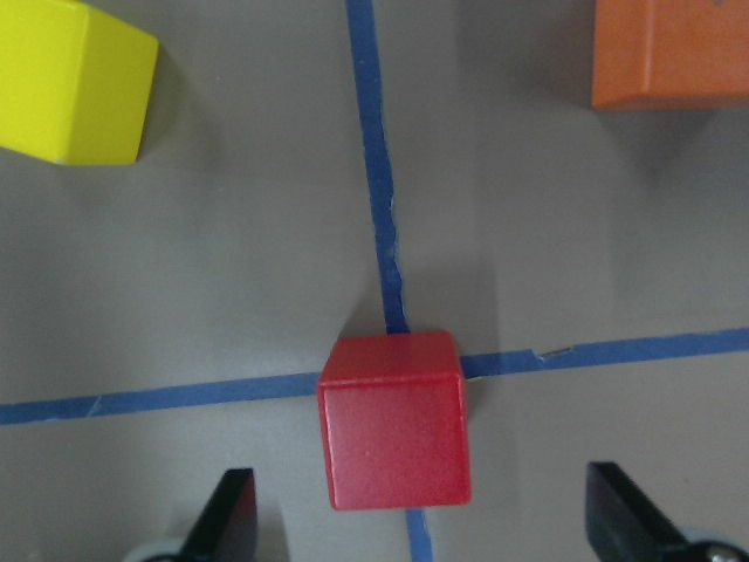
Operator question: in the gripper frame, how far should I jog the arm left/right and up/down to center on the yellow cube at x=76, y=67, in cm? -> It's 10.3 centimeters left and 12.2 centimeters up.
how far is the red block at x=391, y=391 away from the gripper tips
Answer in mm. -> approx 30 millimeters
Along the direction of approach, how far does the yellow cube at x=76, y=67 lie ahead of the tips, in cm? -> 1.8 centimeters.
